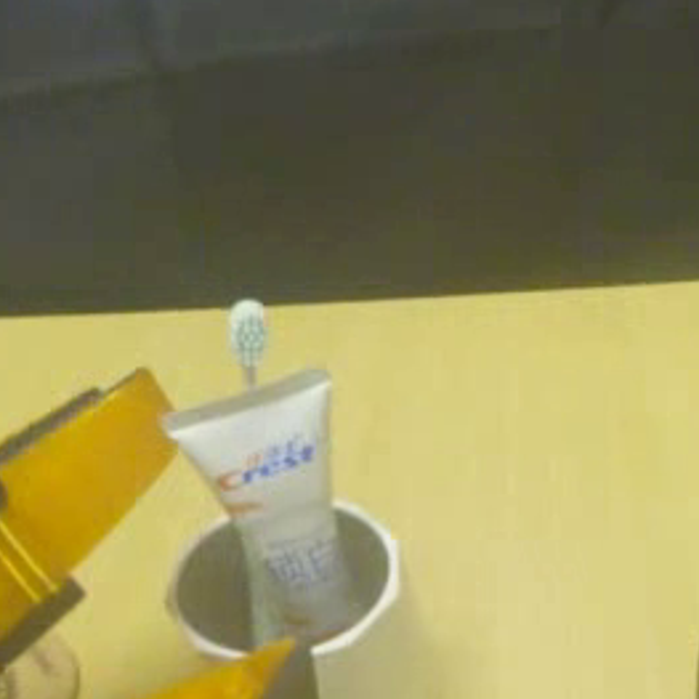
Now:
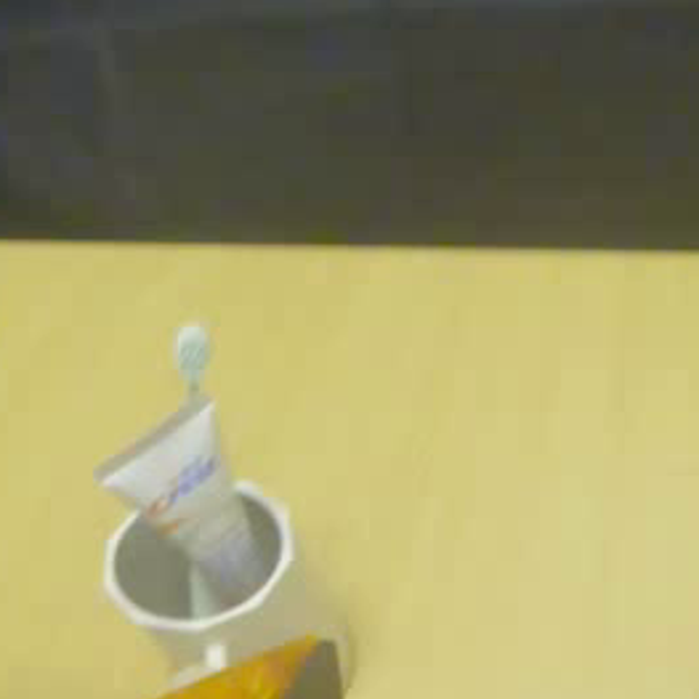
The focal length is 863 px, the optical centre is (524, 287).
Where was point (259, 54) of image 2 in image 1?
[44, 122]
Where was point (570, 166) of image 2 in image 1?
[344, 215]
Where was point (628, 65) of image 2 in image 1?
[389, 104]
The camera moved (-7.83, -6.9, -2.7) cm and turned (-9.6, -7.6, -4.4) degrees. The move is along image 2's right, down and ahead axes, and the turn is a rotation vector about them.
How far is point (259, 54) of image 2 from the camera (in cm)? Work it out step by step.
Same point in image 1: (44, 122)
Lens distortion: too large to triangulate
Depth: about 64.9 cm
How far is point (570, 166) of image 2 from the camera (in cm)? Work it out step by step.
Same point in image 1: (344, 215)
Lens distortion: too large to triangulate
Depth: about 66.4 cm
